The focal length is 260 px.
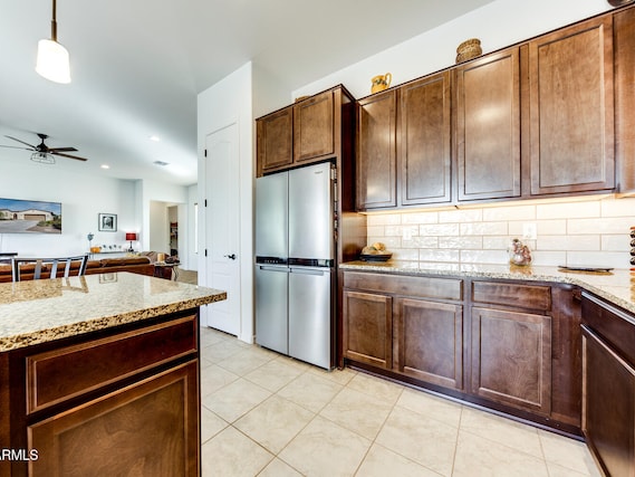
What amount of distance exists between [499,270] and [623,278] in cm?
53

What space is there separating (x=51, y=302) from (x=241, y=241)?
6.56 feet

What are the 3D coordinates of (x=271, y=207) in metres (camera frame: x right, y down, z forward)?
(-0.44, -0.30, 2.55)

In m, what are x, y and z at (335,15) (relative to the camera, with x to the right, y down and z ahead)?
(0.15, -1.89, 2.24)

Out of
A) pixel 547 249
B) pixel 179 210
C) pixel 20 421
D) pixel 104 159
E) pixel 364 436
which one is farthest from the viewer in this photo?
pixel 179 210

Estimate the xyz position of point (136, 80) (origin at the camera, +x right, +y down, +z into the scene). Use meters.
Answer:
(-2.13, -1.85, 3.08)

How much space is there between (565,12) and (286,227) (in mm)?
2655

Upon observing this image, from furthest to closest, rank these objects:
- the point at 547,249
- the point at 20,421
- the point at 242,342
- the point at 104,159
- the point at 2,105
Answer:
the point at 104,159 → the point at 2,105 → the point at 242,342 → the point at 547,249 → the point at 20,421

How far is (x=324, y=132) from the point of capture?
234cm

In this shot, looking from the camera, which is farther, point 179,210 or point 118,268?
point 179,210

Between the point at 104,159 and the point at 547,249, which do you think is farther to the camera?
the point at 104,159

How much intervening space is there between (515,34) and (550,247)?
5.56ft

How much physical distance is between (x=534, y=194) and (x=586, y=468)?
1487 millimetres

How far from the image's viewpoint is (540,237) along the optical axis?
1.99m

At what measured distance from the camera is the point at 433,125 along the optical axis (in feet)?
6.84

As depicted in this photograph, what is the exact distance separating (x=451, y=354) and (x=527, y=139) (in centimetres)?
152

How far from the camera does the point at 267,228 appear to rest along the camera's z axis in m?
2.58

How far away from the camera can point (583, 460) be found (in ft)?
4.41

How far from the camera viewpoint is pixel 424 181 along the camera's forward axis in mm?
2131

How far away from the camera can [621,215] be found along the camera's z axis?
177cm

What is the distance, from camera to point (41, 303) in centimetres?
88

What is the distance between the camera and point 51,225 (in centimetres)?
637
